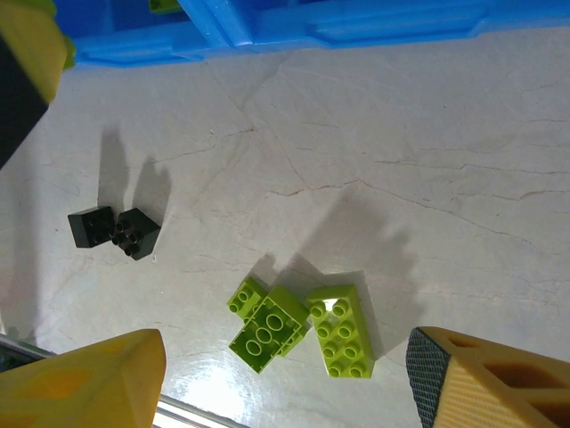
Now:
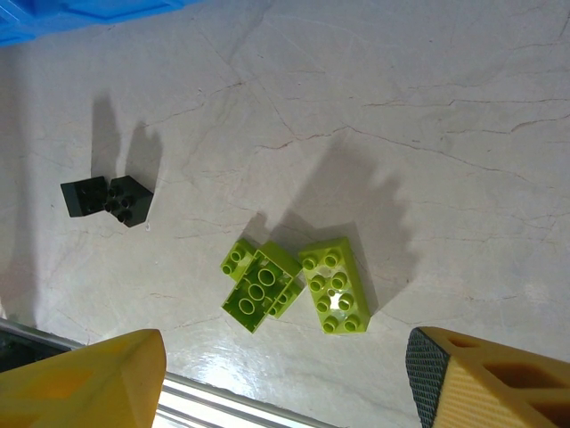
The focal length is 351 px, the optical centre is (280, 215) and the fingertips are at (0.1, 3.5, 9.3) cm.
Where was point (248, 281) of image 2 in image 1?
[256, 324]
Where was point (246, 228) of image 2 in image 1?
[253, 268]
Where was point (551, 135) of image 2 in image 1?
[559, 205]
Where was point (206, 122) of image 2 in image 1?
[216, 164]
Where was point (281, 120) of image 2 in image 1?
[293, 169]
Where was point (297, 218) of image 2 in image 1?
[306, 262]
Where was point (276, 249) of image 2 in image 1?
[284, 293]
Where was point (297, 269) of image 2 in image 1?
[304, 315]
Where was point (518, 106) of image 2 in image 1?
[528, 176]
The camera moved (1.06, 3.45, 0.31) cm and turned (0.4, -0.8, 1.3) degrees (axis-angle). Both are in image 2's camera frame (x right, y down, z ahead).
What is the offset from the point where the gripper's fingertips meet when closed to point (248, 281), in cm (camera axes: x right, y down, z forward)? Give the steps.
In image 1: (256, 324)
Lens distortion: small
Corrected for the turn = (256, 324) rotated by (-0.4, 0.8, -1.3) degrees = (263, 327)
Parallax in y = 327 - 281 = 46 px
Pixels from centre = 327 - 215 = 112 px
Depth = (focal length × move down - pixels from centre × move ahead) / parallax = (351 × 3.45 - 112 × 0.31) / 46 = (1210.95 - 34.72) / 46 = 1176.23 / 46 = 25.6 cm
Right of the camera = (x - centre x) × depth / focal length = (248 - 280) × 25.6 / 351 = -2.3 cm
Down from the camera = (y - centre y) × depth / focal length = (281 - 215) × 25.6 / 351 = 4.8 cm
From the fingertips = (right, down, depth) - fingertips = (-2.3, 4.8, 25.6) - (0.1, 3.5, 9.3) = (-2.4, 1.3, 16.3) cm
Between the fingers? no
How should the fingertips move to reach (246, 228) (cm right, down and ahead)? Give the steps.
In image 1: (253, 268)
Lens distortion: small
Corrected for the turn = (253, 268) rotated by (-0.4, 0.8, -1.3) degrees = (259, 271)
Parallax in y = 271 - 228 = 43 px
Pixels from centre = 271 - 215 = 56 px
Depth = (focal length × move down - pixels from centre × move ahead) / parallax = (351 × 3.45 - 56 × 0.31) / 43 = (1210.95 - 17.36) / 43 = 1193.59 / 43 = 27.8 cm
Right of the camera = (x - centre x) × depth / focal length = (246 - 280) × 27.8 / 351 = -2.7 cm
Down from the camera = (y - centre y) × depth / focal length = (228 - 215) × 27.8 / 351 = 1.0 cm
From the fingertips = (right, down, depth) - fingertips = (-2.7, 1.0, 27.8) - (0.1, 3.5, 9.3) = (-2.8, -2.5, 18.5) cm
Between the fingers? no
